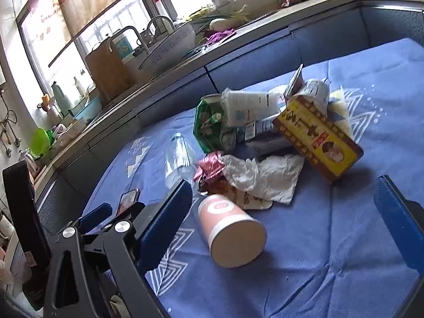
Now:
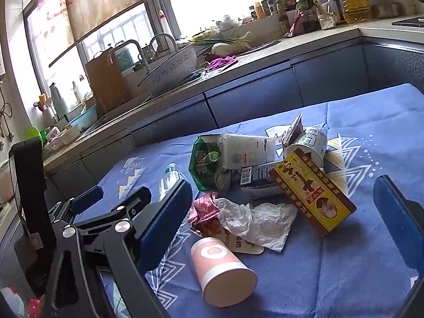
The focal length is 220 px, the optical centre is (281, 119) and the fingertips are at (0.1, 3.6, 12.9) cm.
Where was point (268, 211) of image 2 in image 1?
[275, 163]
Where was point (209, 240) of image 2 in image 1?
[215, 197]
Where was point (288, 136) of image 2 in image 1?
[290, 88]
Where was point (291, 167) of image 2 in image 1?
[294, 114]
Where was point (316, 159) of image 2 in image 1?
[319, 107]
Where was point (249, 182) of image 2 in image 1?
[254, 136]
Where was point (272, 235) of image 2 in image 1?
[280, 187]
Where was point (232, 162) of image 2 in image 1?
[235, 119]
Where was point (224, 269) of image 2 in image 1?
[231, 221]
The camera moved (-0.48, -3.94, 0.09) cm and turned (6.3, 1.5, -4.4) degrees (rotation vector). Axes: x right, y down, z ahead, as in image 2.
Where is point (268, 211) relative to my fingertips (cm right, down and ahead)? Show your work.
In image 1: (275, 163)
Lens distortion: too large to triangulate
Depth ≈ 30.3 cm
Right of the camera ≈ -1.9 cm
Down from the camera ≈ 13.6 cm
Offset = (right, down, depth) - fingertips = (-1.9, 13.6, 30.3) - (0.1, 3.6, 12.9) = (-2.0, 10.0, 17.4) cm
Is that point where the fingertips would close? no
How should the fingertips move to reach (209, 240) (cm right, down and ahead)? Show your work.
In image 1: (215, 197)
Lens distortion: too large to triangulate
Depth ≈ 25.3 cm
Right of the camera ≈ -9.8 cm
Down from the camera ≈ 16.4 cm
Offset = (right, down, depth) - fingertips = (-9.8, 16.4, 25.3) - (0.1, 3.6, 12.9) = (-9.9, 12.8, 12.4) cm
Is that point where the fingertips would close? no
